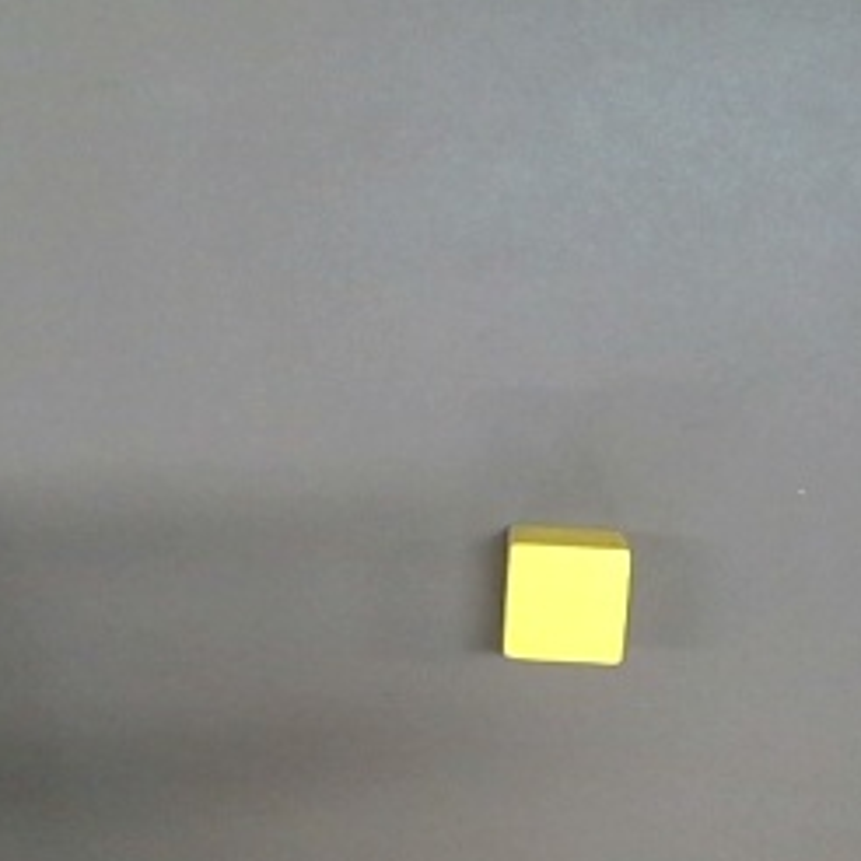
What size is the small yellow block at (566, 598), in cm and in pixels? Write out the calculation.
Real size: about 5.3 cm
Edge pixels: (563, 659), (571, 529)
Size in the image = sqrt((571 - 563)^2 + (659 - 529)^2) = 130 px
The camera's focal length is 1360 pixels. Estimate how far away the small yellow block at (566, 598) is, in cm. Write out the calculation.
Distance = focal length * real size / size in the image = 1360 * 5.3 / 130 = 55.4 cm
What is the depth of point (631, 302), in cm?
57.7
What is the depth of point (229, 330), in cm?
58.0
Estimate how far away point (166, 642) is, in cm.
61.1
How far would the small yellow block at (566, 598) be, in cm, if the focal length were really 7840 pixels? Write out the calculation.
Distance = focal length * real size / size in the image = 7840 * 5.3 / 130 = 319.6 cm
